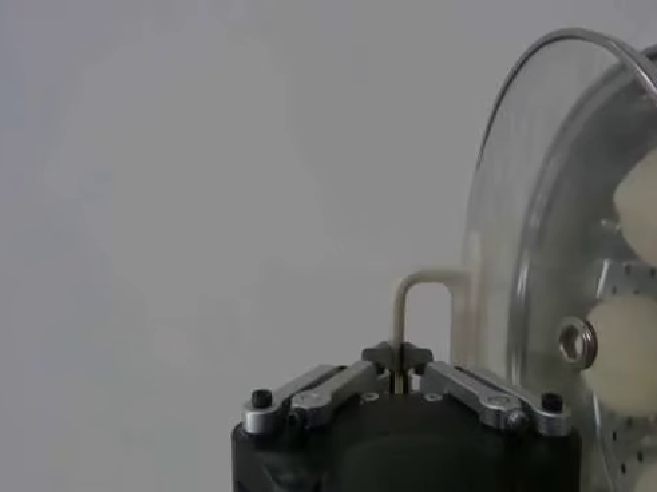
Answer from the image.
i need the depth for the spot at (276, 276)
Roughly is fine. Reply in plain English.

The spot at (276, 276) is at a depth of 21 in.

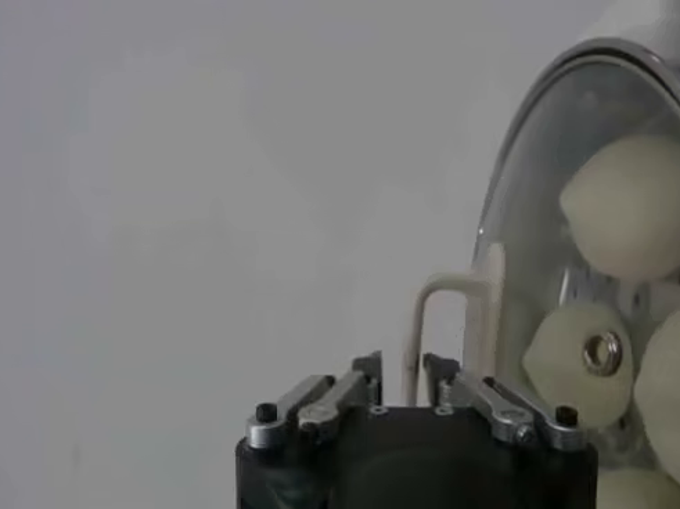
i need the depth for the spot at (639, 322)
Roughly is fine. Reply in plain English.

The spot at (639, 322) is at a depth of 9 in.

